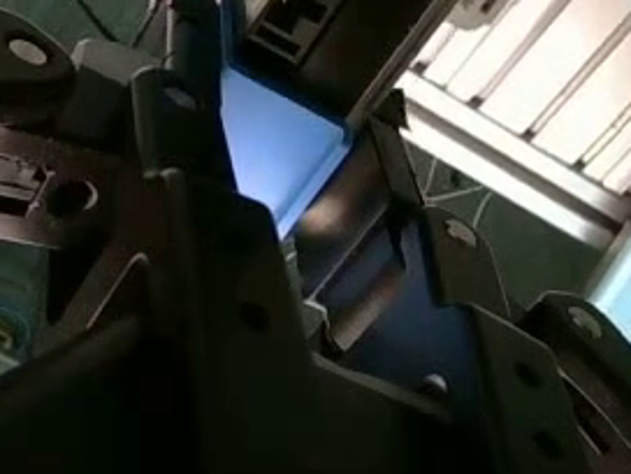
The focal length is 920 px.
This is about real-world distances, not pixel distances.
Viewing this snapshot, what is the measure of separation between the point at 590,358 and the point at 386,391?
0.122ft

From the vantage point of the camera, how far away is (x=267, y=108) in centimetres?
12.8

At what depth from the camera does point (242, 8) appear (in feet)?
0.439

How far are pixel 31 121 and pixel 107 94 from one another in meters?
0.014

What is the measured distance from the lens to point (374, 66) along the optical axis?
0.441 ft

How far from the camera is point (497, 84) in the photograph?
52.4 cm

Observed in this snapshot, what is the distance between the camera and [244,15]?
13.2cm

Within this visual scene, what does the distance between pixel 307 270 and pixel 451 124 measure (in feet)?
1.355

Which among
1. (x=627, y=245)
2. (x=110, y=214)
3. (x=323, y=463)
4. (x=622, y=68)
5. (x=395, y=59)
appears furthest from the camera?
(x=627, y=245)

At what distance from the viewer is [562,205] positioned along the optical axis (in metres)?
0.577

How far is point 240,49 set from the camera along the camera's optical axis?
0.131 metres

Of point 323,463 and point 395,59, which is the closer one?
point 323,463

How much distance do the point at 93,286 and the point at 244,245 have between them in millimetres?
21

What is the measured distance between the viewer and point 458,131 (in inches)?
21.35

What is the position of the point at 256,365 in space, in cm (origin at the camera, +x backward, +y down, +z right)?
(-8.0, 1.1, -0.5)

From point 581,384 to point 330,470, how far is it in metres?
0.056

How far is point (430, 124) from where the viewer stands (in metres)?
0.537

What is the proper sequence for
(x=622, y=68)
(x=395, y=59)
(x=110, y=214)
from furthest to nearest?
(x=622, y=68), (x=395, y=59), (x=110, y=214)

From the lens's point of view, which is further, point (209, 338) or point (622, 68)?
point (622, 68)

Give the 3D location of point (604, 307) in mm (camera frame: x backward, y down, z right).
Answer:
(-577, 41, 171)

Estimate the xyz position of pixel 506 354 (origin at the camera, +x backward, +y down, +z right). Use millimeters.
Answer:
(-100, 12, 20)

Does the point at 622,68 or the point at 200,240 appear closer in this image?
the point at 200,240
